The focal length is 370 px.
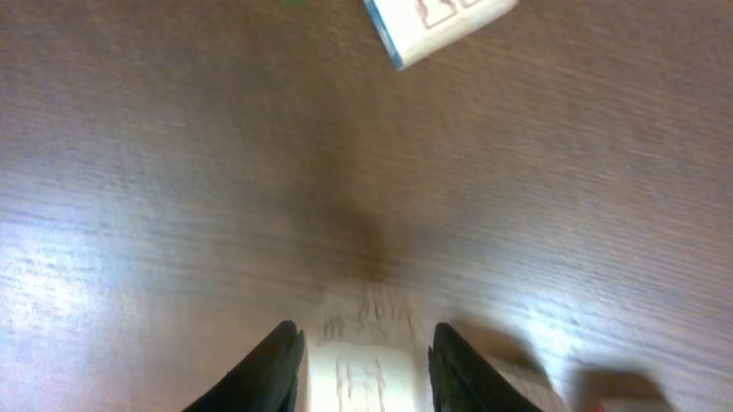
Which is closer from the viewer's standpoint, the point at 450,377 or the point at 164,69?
the point at 450,377

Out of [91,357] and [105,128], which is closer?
[105,128]

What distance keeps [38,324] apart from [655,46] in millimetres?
245

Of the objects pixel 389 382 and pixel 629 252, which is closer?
pixel 389 382

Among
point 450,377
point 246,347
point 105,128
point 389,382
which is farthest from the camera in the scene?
point 246,347

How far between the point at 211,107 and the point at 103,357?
4.53 inches

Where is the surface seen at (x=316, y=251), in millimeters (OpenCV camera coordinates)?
(-17, 17, 136)

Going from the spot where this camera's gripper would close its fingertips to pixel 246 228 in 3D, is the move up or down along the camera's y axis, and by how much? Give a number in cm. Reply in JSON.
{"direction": "up", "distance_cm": 2.6}

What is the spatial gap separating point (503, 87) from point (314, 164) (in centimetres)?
6.7

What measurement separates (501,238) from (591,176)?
3.7 centimetres

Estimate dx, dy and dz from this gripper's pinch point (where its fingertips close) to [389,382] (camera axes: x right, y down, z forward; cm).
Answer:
(0.8, 1.6, 1.0)

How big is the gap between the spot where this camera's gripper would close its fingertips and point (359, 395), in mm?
21

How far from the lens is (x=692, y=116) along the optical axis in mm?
120

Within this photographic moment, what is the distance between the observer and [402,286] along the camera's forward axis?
0.456ft

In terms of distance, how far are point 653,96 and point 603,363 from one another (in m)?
0.102

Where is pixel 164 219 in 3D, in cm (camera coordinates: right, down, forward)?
(-7.2, 0.5, 13.4)

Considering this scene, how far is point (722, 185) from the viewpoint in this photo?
0.414 ft

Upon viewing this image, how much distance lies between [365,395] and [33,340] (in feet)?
0.470

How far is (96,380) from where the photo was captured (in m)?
0.155

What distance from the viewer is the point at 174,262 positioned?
13.9 cm

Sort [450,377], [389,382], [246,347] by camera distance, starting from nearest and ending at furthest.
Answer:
[450,377]
[389,382]
[246,347]

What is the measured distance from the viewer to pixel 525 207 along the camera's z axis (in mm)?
130

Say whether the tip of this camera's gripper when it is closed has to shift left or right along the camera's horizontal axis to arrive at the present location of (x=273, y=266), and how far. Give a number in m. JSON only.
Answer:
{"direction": "left", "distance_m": 0.033}

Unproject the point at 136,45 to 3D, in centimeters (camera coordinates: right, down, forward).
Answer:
(-7.3, -5.1, 11.8)

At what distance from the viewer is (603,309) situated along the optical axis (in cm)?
14.0

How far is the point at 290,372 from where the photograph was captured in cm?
8.4

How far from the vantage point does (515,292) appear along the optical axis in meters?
0.139
